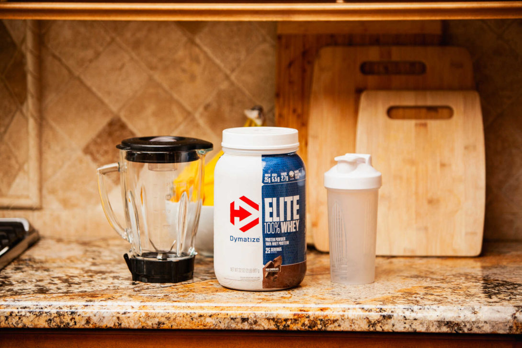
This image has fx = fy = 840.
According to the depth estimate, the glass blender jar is 1.38 m from the camera.
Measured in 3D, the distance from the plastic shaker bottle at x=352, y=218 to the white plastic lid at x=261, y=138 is 0.20 m.
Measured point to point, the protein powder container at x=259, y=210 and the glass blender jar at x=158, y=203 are 0.20 m apart.
